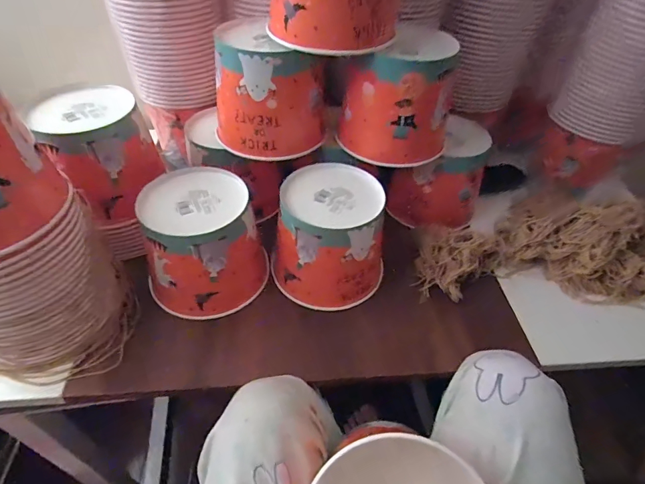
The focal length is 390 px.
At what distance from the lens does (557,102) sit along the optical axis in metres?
0.704

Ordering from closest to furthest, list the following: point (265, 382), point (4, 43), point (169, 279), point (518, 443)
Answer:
point (518, 443)
point (265, 382)
point (169, 279)
point (4, 43)

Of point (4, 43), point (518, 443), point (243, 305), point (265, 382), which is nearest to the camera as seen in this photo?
point (518, 443)

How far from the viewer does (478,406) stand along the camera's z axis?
1.250ft

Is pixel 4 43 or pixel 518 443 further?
pixel 4 43

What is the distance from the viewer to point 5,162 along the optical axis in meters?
0.347

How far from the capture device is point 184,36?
579mm

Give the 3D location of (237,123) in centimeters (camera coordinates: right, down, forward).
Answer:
(-11.2, -15.7, 52.1)

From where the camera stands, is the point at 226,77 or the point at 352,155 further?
the point at 352,155

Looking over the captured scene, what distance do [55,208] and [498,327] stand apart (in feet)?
1.805

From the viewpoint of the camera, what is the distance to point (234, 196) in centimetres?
49.3

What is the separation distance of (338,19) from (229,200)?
24.3 centimetres

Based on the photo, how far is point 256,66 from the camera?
0.462 metres

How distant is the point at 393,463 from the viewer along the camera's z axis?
0.444m

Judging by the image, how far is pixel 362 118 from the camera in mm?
526

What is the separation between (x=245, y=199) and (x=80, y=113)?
0.807 ft

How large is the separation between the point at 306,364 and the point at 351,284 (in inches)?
4.66

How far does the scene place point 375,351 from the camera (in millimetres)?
516

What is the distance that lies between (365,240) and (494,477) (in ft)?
0.893

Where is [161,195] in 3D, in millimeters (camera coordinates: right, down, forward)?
(-198, -57, 484)

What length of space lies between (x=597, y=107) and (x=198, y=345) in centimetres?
71.8

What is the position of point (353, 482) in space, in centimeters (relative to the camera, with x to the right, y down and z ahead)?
(3.6, 27.5, 45.0)

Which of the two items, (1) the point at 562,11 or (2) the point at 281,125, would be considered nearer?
(2) the point at 281,125
